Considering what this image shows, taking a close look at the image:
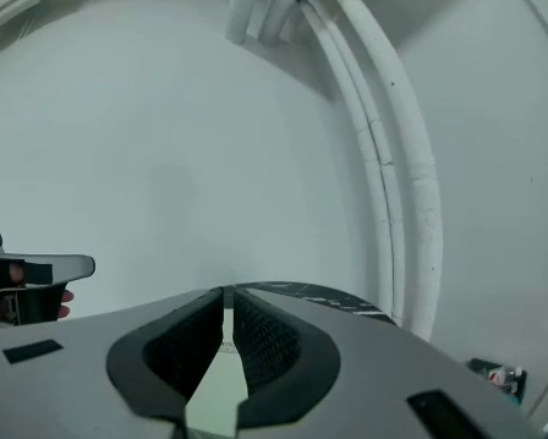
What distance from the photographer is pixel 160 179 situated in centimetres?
66.8

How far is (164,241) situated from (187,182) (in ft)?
0.887

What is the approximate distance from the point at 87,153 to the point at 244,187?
74.8 centimetres

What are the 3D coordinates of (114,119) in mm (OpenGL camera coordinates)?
(-705, 456, -565)

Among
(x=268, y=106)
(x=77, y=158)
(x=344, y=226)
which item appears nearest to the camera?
(x=77, y=158)

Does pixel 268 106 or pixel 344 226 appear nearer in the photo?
pixel 268 106

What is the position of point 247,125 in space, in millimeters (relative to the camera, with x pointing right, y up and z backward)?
(-112, 450, -812)

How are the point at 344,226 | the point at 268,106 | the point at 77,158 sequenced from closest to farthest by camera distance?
the point at 77,158 < the point at 268,106 < the point at 344,226

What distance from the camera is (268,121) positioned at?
2.797 feet

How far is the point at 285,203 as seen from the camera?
881 millimetres

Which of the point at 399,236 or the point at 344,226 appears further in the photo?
the point at 344,226

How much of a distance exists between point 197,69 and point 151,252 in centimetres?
93.0

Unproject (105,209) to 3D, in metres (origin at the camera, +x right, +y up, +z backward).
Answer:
(-0.693, 0.028, -0.572)

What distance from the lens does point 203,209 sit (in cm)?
74.0

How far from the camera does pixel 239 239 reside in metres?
0.797

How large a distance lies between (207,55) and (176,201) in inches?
31.81

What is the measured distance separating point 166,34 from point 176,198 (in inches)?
38.15

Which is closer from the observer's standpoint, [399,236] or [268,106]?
[399,236]

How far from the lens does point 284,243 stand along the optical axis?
877 mm

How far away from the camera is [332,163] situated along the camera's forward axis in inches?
38.93

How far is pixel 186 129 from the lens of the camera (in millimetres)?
704

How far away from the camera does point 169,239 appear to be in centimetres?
68.4

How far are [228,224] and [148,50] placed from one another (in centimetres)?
103.1
